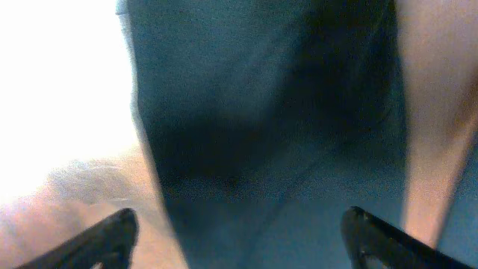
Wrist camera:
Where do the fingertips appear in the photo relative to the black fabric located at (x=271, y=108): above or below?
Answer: below
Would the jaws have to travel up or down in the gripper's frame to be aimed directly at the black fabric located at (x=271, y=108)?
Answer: up
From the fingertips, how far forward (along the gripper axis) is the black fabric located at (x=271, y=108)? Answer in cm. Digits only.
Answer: 4.3
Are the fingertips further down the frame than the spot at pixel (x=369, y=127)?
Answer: yes
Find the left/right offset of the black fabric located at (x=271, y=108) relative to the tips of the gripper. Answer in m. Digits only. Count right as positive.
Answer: 0.016
